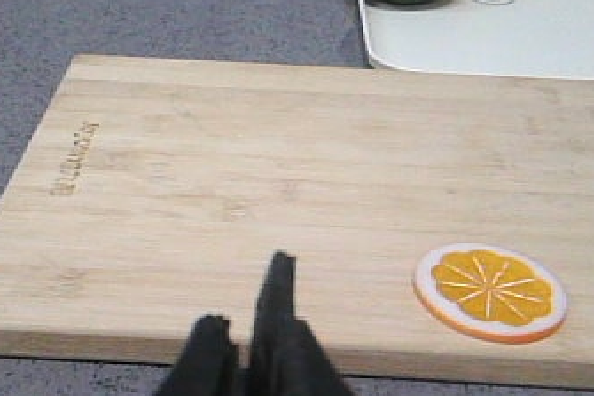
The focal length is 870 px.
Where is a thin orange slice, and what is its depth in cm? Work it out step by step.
Location: (490, 292)
Edges: (415, 273), (566, 311)
Span in pixels = √((566 - 415)² + (311 - 273)²) = 156 px
True span ≈ 5.8 cm
Depth = focal length × true span / span in pixels = 870 × 5.8 / 156 = 32.3 cm
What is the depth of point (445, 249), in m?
0.36
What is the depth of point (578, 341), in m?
0.33
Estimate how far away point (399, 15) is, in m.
0.64
